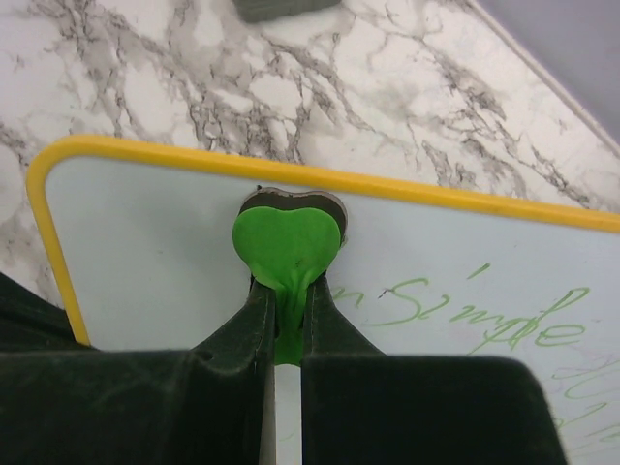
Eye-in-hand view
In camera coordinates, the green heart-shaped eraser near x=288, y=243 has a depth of 4.7 inches.
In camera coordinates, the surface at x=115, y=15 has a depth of 15.1 inches.
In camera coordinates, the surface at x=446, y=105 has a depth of 15.9 inches.
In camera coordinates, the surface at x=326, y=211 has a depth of 4.9 inches.
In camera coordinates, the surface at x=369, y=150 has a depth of 15.1 inches.
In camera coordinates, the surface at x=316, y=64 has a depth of 15.6 inches.
